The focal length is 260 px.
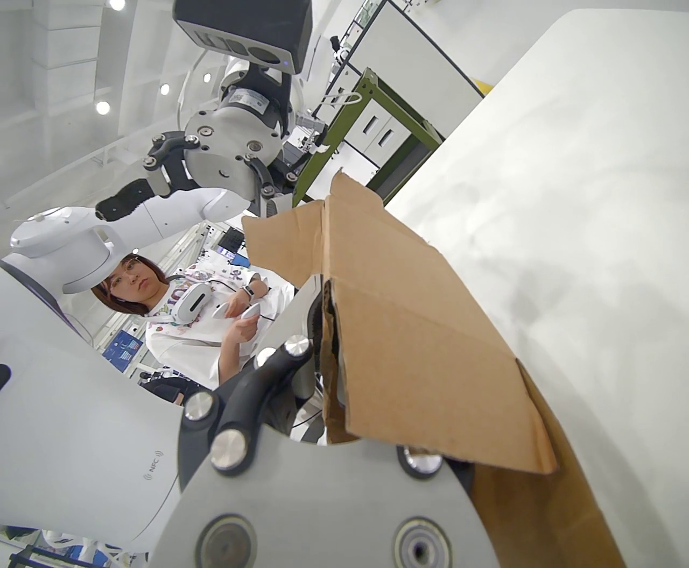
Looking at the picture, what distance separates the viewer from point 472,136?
15.49 inches

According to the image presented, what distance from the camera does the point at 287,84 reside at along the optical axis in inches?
7.92

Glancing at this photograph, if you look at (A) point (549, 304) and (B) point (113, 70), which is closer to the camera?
(A) point (549, 304)

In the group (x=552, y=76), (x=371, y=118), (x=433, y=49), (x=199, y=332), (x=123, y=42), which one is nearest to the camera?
(x=552, y=76)

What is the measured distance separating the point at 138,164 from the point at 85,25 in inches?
217.54

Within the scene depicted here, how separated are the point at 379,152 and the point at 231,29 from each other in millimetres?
1580

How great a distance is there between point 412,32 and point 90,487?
1697 mm

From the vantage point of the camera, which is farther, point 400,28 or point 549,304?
point 400,28

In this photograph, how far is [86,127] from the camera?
12.211ft

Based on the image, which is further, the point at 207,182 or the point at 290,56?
the point at 207,182

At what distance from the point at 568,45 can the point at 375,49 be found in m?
1.18

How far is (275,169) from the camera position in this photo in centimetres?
20.2

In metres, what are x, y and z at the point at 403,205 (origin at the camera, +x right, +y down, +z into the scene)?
(0.124, -0.127, 0.502)

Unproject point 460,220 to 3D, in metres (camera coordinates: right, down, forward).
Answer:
(0.160, -0.066, 0.339)

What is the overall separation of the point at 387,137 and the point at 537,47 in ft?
4.00

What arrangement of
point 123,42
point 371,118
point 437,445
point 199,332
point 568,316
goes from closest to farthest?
point 437,445
point 568,316
point 199,332
point 371,118
point 123,42

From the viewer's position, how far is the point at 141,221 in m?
0.43

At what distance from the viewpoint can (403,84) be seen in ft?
3.97

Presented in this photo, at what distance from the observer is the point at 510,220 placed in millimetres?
269

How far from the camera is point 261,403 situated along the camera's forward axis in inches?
2.65

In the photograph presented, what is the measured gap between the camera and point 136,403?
37.5 cm

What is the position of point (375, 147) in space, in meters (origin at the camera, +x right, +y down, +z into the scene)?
(0.209, -0.741, 1.536)

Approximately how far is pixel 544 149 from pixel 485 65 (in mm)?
1811
